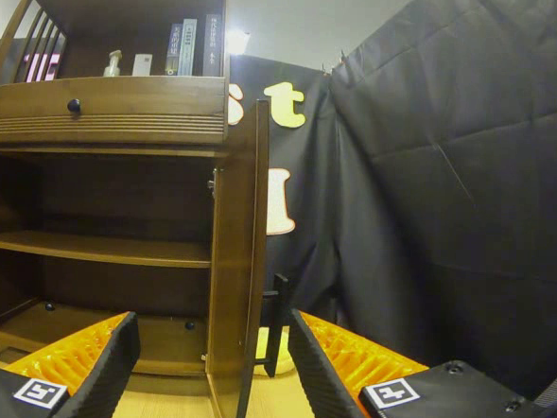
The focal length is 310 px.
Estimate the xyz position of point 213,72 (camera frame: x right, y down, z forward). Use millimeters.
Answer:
(-138, -356, 621)

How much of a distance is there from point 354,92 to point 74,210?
124.7 centimetres

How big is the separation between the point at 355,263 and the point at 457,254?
0.496 m

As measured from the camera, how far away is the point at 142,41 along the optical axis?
72.9 centimetres

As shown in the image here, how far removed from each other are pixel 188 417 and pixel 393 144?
106.0 cm

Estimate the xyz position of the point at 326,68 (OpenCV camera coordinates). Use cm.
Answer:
(31.8, -90.9, 158.6)

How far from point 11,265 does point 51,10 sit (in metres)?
0.860

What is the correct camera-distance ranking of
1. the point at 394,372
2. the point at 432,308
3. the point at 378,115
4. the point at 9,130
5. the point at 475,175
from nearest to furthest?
the point at 394,372 < the point at 9,130 < the point at 475,175 < the point at 432,308 < the point at 378,115

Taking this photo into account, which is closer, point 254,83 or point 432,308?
point 432,308

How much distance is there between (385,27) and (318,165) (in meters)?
0.785

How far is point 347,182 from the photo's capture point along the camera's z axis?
127.5 centimetres

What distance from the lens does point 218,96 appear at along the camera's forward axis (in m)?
0.516

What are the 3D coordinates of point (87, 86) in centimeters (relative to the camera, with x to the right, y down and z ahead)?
(-34.8, -26.1, 44.1)

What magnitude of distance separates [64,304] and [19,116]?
652mm

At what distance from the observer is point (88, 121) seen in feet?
1.447

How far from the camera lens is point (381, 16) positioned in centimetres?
111.1

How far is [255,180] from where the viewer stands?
0.248m

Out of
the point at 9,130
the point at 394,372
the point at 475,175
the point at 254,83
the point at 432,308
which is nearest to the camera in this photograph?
the point at 394,372

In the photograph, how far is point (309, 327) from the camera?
0.132 metres

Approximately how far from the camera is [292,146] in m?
1.420

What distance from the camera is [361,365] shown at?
0.098 meters

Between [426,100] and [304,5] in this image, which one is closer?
[426,100]

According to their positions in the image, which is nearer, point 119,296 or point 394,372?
point 394,372
